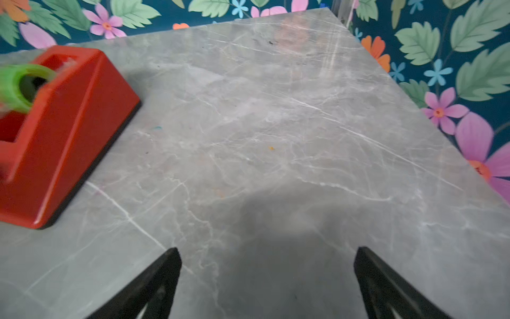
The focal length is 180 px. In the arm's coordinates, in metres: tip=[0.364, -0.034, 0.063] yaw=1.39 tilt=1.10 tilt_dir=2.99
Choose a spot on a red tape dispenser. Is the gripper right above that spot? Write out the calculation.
Red tape dispenser: pixel (57, 138)
Where the gripper would land: (270, 266)
Gap right in the picture: about -0.173 m
Gap up in the picture: about 0.084 m
Picture right, in the arm's axes = (cos(yaw), sin(yaw)) = (cos(1.39), sin(1.39)) = (0.180, 0.984)
Picture up, in the arm's axes = (-sin(yaw), cos(yaw)) = (-0.984, 0.180)
Move = gap right * picture right + gap up * picture up = -0.173 * (0.180, 0.984) + 0.084 * (-0.984, 0.180) = (-0.114, -0.155) m
New position = tip + move = (0.364, -0.034) + (-0.114, -0.155) = (0.250, -0.189) m
Length of the move = sqrt((-0.114)^2 + (-0.155)^2) = 0.192 m
Lined up (within 0.02 m)? 0.192 >= 0.02, so no
